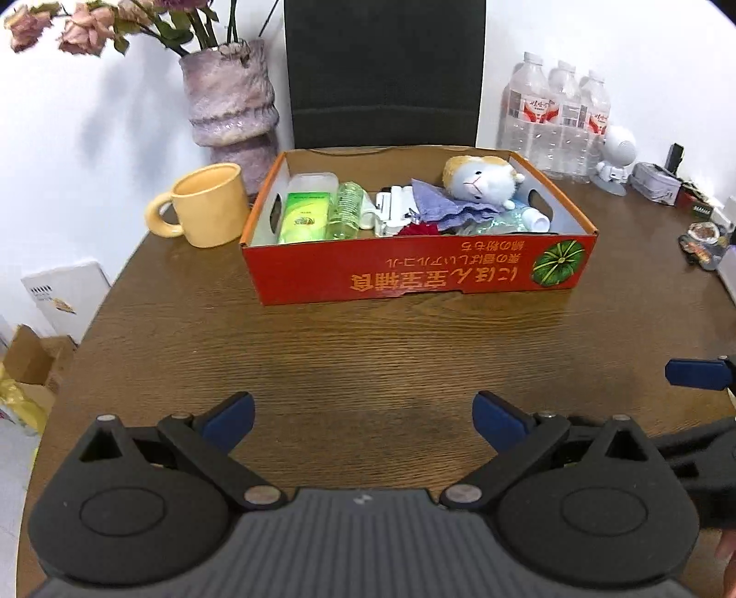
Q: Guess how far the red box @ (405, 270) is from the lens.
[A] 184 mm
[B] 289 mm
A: B
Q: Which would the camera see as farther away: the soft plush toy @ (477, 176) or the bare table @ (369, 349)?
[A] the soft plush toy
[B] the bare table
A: A
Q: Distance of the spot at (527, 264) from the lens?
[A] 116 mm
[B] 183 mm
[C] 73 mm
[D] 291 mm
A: D
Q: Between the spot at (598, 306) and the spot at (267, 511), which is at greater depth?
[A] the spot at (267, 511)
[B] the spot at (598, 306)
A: B
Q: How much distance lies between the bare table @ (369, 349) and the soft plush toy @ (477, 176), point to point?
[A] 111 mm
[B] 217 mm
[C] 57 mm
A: B
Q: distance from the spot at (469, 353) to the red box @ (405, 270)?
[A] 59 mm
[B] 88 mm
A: B
